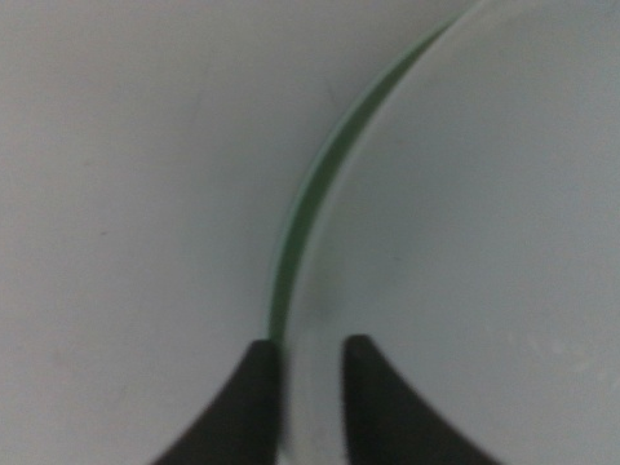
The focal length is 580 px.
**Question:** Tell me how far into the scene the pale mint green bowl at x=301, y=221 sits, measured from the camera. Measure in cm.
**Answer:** Estimated at 16.1 cm.

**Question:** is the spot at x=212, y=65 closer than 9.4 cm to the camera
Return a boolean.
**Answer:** false

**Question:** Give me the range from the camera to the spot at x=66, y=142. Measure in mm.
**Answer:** 143 mm or so.

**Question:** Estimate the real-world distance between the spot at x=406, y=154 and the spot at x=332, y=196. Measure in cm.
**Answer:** Somewhere around 2.4 cm.

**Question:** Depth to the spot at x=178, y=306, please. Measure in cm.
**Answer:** Somewhere near 15.6 cm.

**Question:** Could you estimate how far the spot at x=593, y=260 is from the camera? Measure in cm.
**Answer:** About 18.4 cm from the camera.

